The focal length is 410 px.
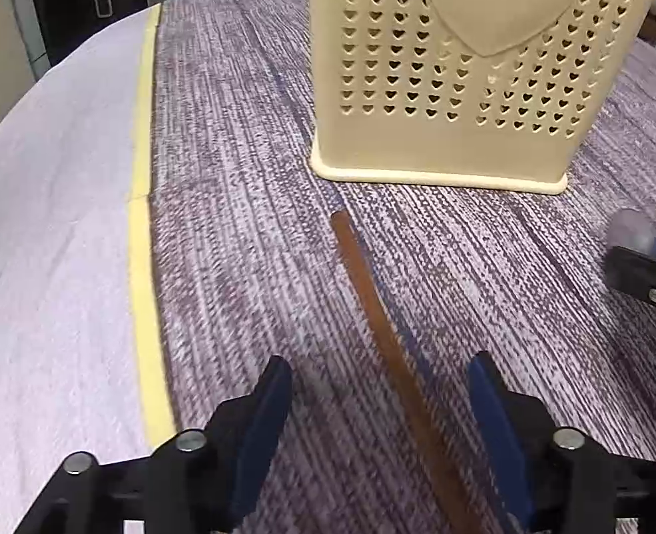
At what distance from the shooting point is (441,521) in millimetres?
102

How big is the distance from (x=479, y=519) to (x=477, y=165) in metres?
0.149

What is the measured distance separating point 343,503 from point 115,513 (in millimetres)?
67

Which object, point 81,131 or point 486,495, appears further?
point 81,131

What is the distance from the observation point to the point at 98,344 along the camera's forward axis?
0.139 metres

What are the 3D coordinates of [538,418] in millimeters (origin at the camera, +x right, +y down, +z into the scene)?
(47, 35, 80)

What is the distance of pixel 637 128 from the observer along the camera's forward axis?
0.751 ft

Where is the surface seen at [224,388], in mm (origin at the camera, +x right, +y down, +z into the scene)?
(-35, 40, 130)

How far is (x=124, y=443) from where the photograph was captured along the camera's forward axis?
4.63 inches

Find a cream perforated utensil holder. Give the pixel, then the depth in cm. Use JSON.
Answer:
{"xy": [479, 29], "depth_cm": 12.1}

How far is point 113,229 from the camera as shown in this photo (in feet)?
0.570

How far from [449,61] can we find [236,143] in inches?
4.70

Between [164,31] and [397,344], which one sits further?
[164,31]

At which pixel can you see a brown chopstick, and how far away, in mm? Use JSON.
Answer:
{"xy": [378, 315], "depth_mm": 145}

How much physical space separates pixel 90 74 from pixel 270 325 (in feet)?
0.959

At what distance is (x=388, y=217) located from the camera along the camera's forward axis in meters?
0.175

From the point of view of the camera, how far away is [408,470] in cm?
11.3

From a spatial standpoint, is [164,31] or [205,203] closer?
[205,203]

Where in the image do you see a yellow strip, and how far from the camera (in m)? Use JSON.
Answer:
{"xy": [142, 181], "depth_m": 0.192}

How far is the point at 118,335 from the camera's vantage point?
5.57 inches
